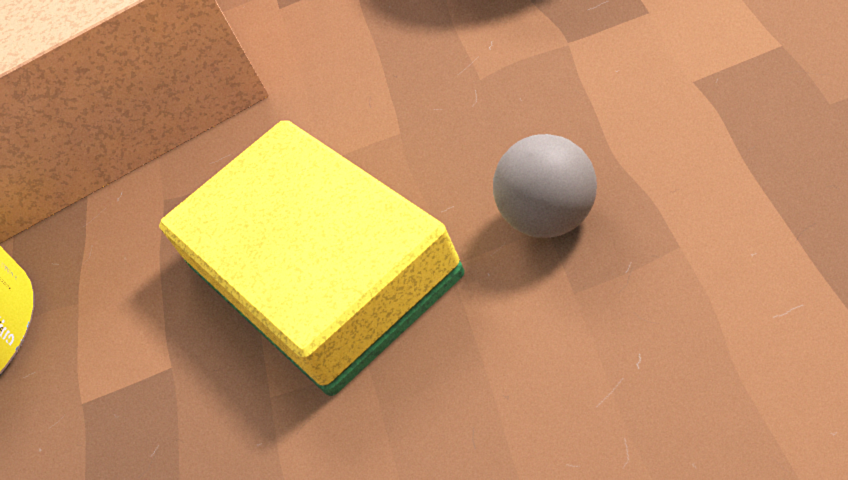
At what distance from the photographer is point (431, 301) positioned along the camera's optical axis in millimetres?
366

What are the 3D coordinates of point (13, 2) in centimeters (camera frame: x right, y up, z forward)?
(-17.8, 10.3, 45.4)

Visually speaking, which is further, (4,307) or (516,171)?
(4,307)

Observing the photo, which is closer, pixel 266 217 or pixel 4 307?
pixel 266 217

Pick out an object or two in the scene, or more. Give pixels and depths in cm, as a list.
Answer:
- ball (544, 186): 34.6 cm

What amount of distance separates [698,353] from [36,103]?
28.3 centimetres

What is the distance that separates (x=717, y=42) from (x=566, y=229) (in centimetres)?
11.2

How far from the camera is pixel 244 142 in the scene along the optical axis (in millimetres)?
460

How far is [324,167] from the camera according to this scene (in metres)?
0.391

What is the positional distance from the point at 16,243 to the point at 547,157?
0.827 feet

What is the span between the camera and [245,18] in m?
0.522

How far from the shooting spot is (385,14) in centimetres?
48.8

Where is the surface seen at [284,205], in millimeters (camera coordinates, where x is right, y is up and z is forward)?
(-51, 13, 384)

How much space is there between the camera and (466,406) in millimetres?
338

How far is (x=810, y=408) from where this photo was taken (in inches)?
11.88

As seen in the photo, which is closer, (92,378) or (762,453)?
(762,453)

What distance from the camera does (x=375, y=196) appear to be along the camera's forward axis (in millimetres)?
372

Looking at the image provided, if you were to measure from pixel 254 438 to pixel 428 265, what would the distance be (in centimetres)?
8.4
